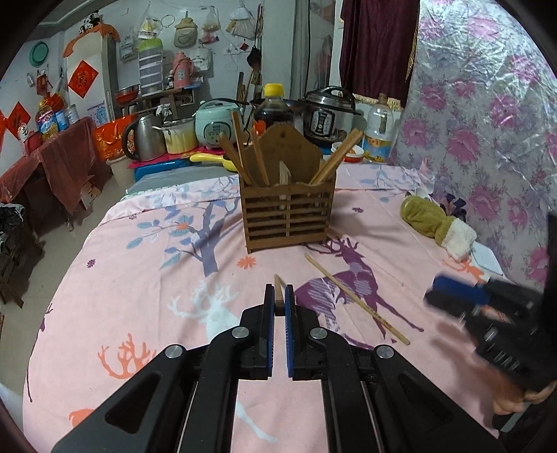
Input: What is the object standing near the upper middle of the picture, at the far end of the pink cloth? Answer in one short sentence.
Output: It is a slatted wooden holder with wooden sticks in it.
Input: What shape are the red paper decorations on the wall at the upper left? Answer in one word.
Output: Diamond
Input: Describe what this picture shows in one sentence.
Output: A black gripper reaches over a pink patterned cloth in a cluttered room, with kitchen items lined up behind and a floral curtain on the right.
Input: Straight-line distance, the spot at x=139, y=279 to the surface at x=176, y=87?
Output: 197.5 cm
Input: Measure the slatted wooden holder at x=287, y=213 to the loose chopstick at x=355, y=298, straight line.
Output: 16.4 cm
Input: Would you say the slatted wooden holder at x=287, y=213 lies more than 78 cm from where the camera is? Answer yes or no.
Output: no
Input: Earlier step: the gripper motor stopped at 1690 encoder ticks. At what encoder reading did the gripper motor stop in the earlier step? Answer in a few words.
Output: 1690 encoder ticks
